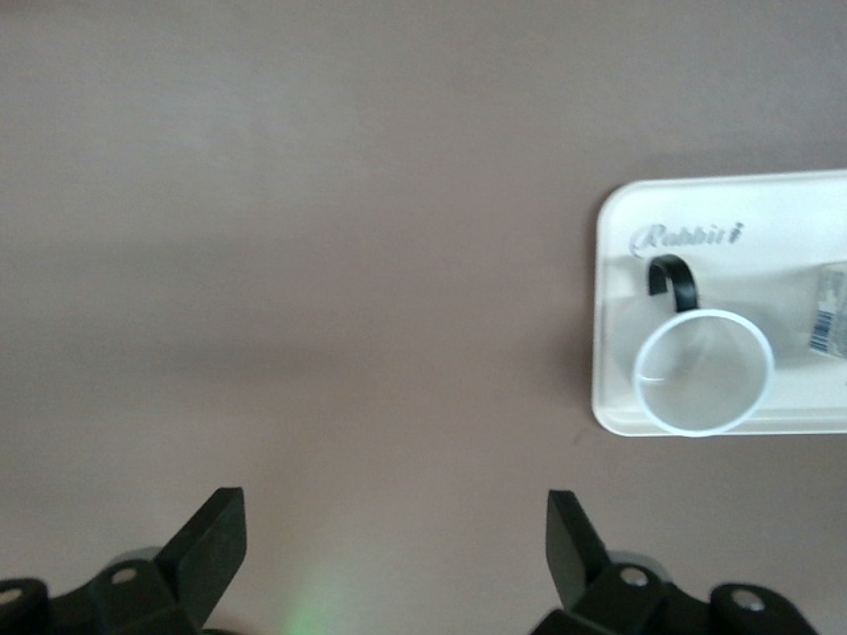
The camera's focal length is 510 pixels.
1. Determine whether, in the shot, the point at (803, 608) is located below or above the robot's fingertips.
Below.
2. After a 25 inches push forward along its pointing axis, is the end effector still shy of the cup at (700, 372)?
No.
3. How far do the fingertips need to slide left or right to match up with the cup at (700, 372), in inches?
9.4 inches to the right.
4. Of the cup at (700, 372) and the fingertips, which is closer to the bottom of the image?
The fingertips.
